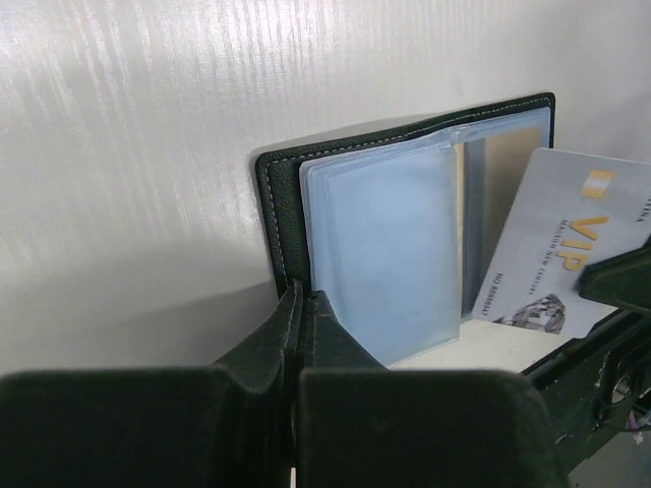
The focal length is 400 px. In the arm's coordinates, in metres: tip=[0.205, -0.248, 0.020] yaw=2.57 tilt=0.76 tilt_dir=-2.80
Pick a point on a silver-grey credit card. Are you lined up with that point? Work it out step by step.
Silver-grey credit card: pixel (580, 212)
Where the gripper would land if it went straight down: (302, 292)
Gap right in the picture ≈ 0.105 m
Gap up in the picture ≈ 0.027 m
Picture right, in the arm's axes = (cos(yaw), sin(yaw)) = (cos(2.57), sin(2.57)) = (-0.841, 0.541)
Picture up, in the arm's axes = (-sin(yaw), cos(yaw)) = (-0.541, -0.841)
Move = gap right × picture right + gap up × picture up = 0.105 × (-0.841, 0.541) + 0.027 × (-0.541, -0.841) = (-0.103, 0.034) m
Target = tip + move = (0.205, -0.248) + (-0.103, 0.034) = (0.102, -0.214) m
Length of the move = √((-0.103)² + 0.034²) = 0.108 m
Lined up (within 0.02 m)? 0.108 ≥ 0.02, so no
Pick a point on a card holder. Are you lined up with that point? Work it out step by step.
Card holder: pixel (378, 218)
Where the gripper would land if it went straight down: (302, 292)
Gap right in the picture ≈ 0.028 m
Gap up in the picture ≈ 0.028 m
Picture right, in the arm's axes = (cos(yaw), sin(yaw)) = (cos(2.57), sin(2.57)) = (-0.841, 0.541)
Picture up, in the arm's axes = (-sin(yaw), cos(yaw)) = (-0.541, -0.841)
Move = gap right × picture right + gap up × picture up = 0.028 × (-0.841, 0.541) + 0.028 × (-0.541, -0.841) = (-0.039, -0.008) m
Target = tip + move = (0.205, -0.248) + (-0.039, -0.008) = (0.166, -0.256) m
Length of the move = √((-0.039)² + (-0.008)²) = 0.040 m
Lined up (within 0.02 m)? 0.040 ≥ 0.02, so no
